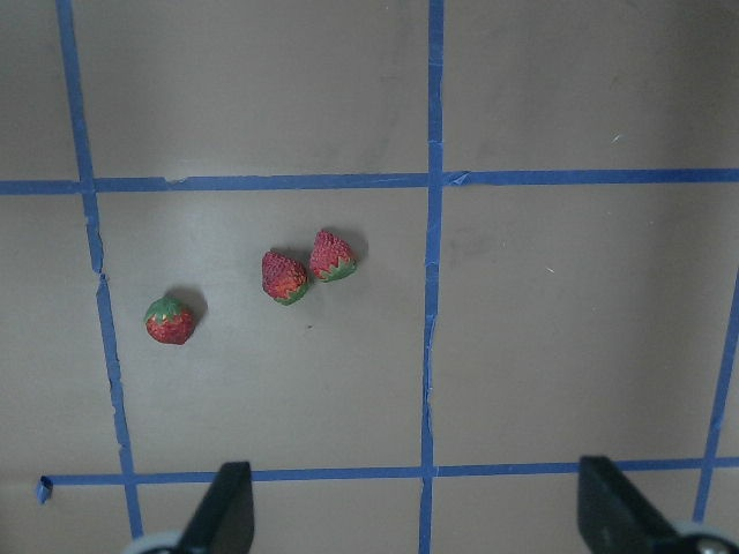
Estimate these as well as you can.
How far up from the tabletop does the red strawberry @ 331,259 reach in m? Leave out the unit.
0.030
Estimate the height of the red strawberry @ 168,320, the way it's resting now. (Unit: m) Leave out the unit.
0.029
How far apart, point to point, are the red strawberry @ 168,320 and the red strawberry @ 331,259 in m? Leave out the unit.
0.122
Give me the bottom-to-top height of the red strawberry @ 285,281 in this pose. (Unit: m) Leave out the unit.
0.027
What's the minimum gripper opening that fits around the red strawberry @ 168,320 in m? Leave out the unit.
0.034
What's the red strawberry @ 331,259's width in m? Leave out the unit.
0.031
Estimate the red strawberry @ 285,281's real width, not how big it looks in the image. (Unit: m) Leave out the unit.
0.029
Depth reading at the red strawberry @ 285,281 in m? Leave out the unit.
0.367
